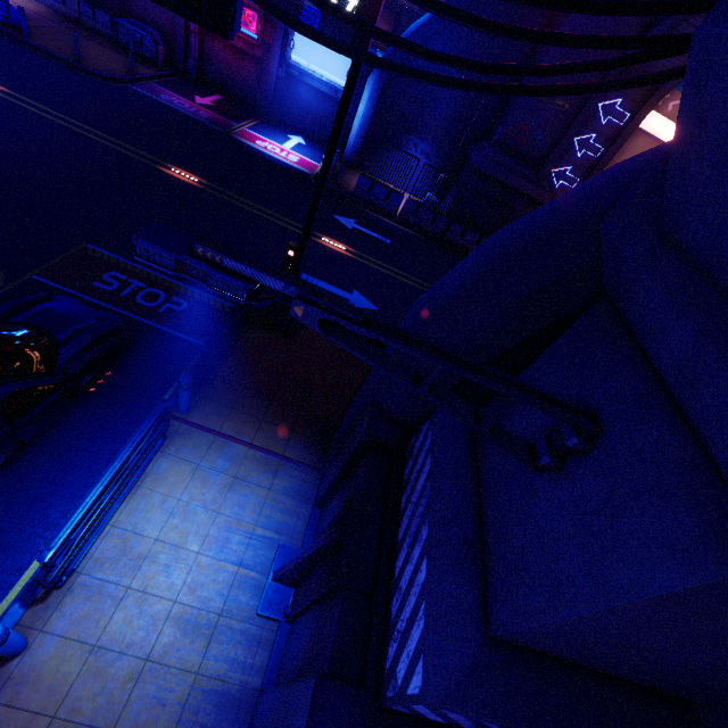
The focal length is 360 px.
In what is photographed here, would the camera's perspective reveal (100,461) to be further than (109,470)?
Yes

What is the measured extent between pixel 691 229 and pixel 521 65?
3374mm

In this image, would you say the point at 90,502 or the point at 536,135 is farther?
the point at 536,135

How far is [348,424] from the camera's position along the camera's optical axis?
690 centimetres

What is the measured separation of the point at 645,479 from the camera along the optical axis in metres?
2.10

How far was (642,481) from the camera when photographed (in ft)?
6.92

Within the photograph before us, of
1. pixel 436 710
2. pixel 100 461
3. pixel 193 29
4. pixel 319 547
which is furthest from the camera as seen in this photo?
pixel 193 29

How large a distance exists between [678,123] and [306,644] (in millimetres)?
5963

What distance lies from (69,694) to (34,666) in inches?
22.7

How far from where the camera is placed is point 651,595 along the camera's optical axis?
1.84 meters

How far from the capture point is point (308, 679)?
346 cm

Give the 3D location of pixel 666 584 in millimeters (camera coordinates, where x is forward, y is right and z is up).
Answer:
(1795, 1489, -1085)

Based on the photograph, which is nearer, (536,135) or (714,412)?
(714,412)

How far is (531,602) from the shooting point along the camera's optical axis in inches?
98.5

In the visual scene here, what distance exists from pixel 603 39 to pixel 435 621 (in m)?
5.79

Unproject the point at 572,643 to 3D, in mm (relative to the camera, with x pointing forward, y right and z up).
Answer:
(2514, 1441, -1928)

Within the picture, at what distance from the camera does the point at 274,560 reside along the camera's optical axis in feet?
20.5

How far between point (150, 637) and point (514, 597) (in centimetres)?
526

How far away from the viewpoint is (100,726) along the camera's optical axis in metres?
4.46

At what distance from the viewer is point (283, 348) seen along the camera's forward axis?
385 inches

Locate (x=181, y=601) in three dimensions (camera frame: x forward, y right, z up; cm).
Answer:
(553, -277, -360)

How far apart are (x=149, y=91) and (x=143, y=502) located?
21084mm

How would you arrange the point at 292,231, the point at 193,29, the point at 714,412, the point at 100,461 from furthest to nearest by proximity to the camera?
the point at 193,29 > the point at 292,231 > the point at 100,461 > the point at 714,412
